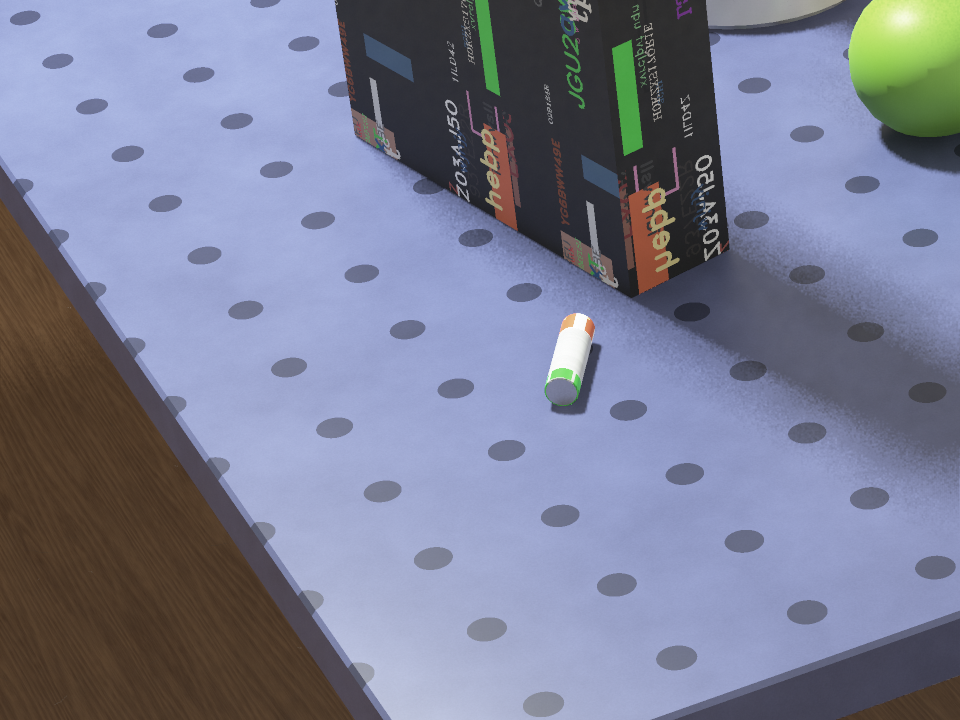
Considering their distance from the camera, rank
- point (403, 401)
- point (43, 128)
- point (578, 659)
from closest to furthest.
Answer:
point (578, 659) < point (403, 401) < point (43, 128)

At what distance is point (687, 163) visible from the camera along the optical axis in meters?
1.733

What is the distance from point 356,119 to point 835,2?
241 millimetres

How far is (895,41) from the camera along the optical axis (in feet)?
5.883

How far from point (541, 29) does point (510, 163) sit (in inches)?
3.46

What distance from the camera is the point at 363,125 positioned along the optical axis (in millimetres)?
1883

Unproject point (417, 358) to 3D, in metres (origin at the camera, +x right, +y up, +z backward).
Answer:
(-0.027, 0.001, -1.724)

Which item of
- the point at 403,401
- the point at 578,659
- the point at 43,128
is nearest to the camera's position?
the point at 578,659

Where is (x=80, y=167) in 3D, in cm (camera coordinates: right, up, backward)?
(-18.7, 9.0, -190.0)

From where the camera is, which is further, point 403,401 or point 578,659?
point 403,401

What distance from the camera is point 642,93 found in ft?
5.585

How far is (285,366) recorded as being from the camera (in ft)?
5.679

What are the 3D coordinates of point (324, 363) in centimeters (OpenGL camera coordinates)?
(-6.6, -0.1, -172.9)

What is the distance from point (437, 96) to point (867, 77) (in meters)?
0.191

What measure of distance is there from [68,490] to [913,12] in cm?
168.8

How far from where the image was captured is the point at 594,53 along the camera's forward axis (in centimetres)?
168.6

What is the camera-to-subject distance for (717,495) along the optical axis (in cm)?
161.2

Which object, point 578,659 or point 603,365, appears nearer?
point 578,659

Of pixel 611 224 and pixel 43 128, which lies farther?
pixel 43 128

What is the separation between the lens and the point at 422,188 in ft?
6.057

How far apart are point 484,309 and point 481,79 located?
0.338 ft

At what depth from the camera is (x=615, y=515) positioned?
160.9 centimetres

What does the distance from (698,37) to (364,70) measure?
20.9 centimetres
